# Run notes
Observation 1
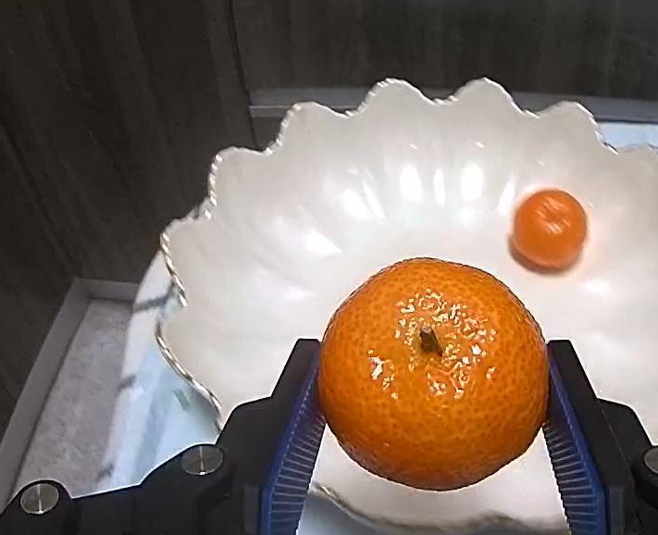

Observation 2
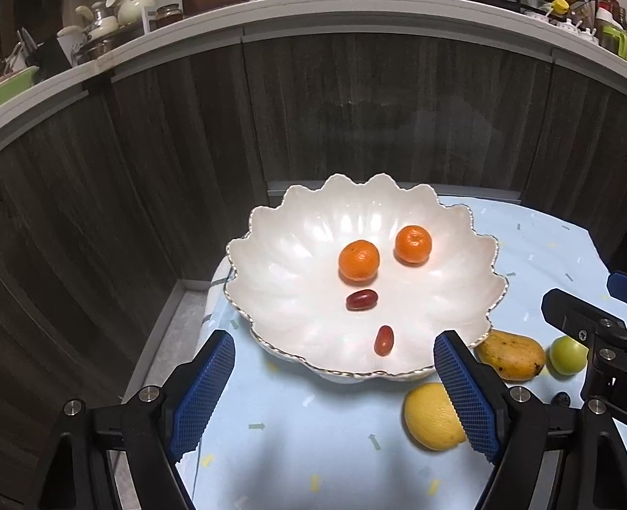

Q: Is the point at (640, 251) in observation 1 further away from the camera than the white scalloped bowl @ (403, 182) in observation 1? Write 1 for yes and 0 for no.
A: 0
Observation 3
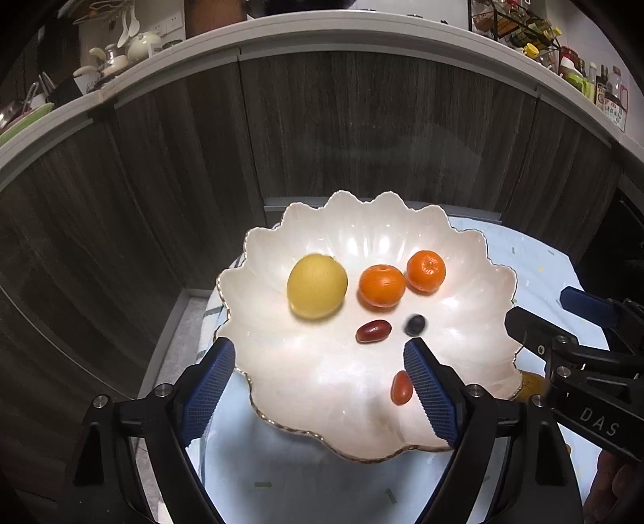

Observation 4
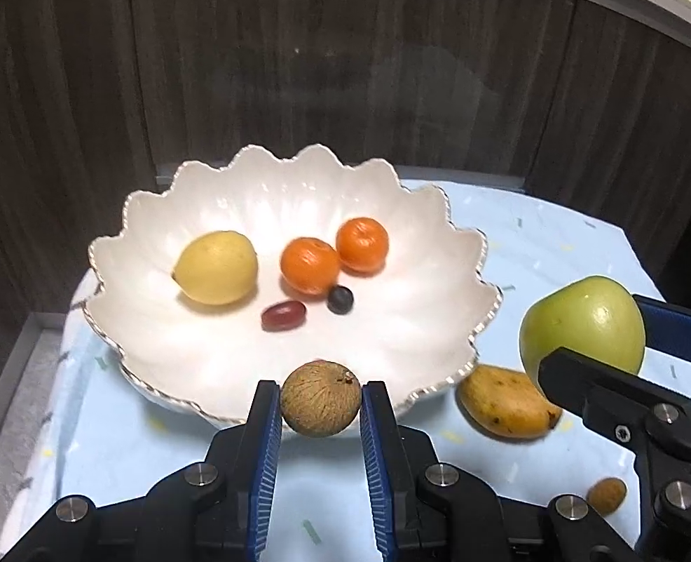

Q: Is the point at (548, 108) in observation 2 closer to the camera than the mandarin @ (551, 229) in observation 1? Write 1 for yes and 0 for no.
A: 0
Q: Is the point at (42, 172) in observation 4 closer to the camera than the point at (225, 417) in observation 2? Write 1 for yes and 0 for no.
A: 0
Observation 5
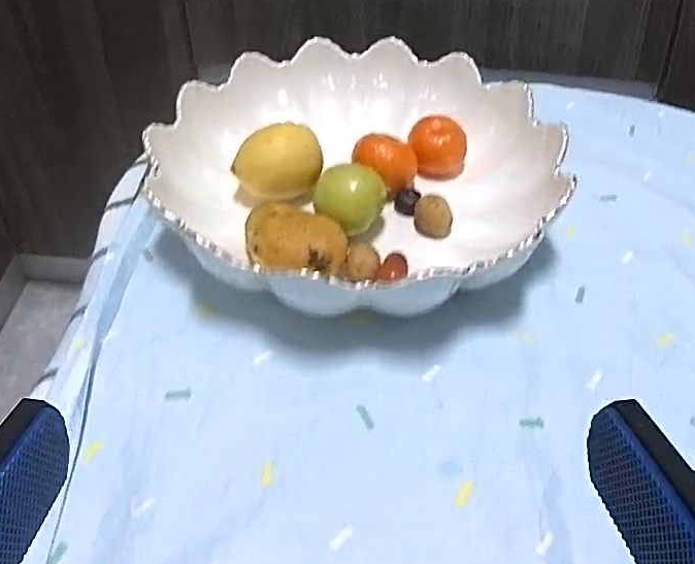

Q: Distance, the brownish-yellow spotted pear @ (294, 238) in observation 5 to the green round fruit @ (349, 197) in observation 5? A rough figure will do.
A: approximately 5 centimeters
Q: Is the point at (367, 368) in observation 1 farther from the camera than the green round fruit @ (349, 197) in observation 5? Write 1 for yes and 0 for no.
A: 0
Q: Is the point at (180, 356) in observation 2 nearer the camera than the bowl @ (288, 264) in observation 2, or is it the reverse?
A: the bowl @ (288, 264) in observation 2
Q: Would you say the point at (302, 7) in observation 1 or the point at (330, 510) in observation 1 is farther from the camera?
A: the point at (302, 7) in observation 1
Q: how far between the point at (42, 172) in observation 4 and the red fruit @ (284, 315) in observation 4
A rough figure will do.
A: approximately 55 centimeters
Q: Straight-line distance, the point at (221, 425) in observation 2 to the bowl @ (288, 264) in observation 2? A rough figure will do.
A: approximately 20 centimeters
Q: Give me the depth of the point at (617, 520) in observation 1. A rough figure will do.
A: approximately 6 centimeters
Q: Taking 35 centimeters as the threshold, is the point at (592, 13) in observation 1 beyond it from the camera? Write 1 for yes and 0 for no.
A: 1
